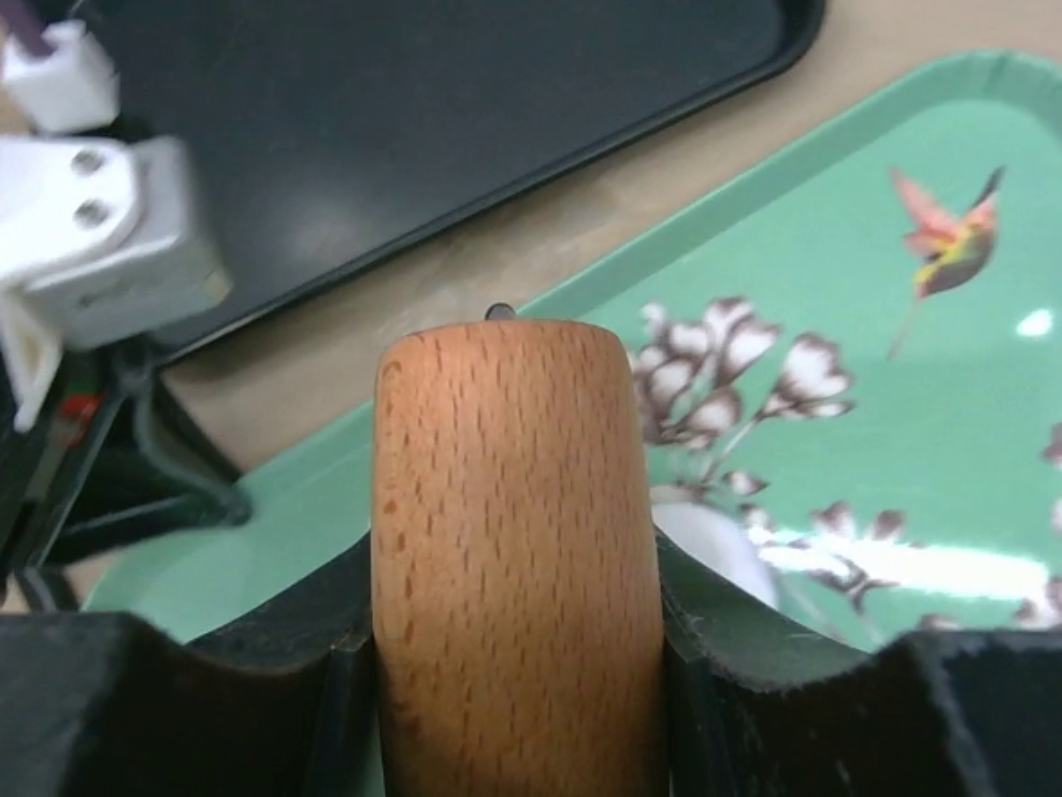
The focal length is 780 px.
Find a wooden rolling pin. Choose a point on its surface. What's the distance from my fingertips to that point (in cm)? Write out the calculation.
Where the fingertips would meet: pixel (522, 514), depth ≈ 14.8 cm
Wooden rolling pin: pixel (515, 589), depth ≈ 8.2 cm
Ahead = object depth − fingertip depth = 8.2 − 14.8 = -6.6 cm
Right of the fingertips ≈ 0.0 cm
Down from the fingertips ≈ -0.4 cm
Distance = √(ahead² + right² + down²) = √((-6.6)² + 0.0² + (-0.4)²) = 6.6 cm
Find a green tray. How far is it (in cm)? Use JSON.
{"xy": [1003, 477], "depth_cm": 27.5}
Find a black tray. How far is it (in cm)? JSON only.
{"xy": [387, 76], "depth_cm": 36.1}
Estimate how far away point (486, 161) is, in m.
0.340
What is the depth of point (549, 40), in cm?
34.7
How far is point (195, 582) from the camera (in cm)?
32.8
